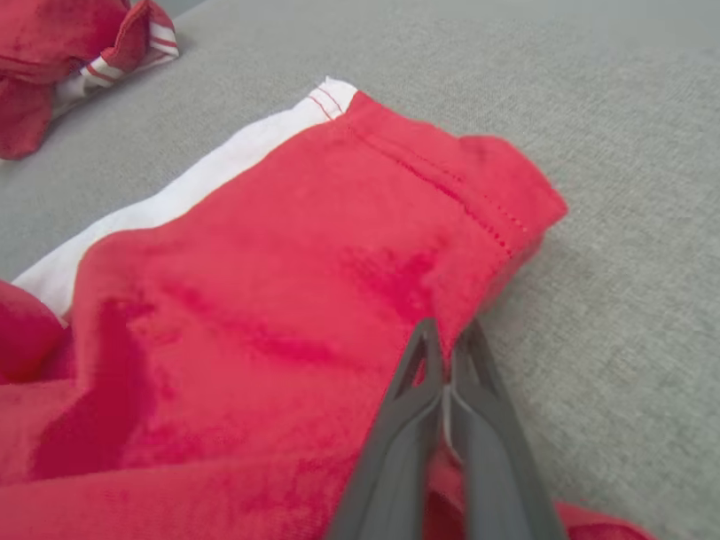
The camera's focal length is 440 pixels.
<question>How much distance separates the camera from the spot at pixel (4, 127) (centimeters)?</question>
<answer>31.0 cm.</answer>
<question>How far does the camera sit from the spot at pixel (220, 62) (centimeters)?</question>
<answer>29.2 cm.</answer>
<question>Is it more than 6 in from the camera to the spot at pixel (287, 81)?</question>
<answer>Yep.</answer>
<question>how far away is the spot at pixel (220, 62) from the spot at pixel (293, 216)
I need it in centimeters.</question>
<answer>18.4 cm.</answer>
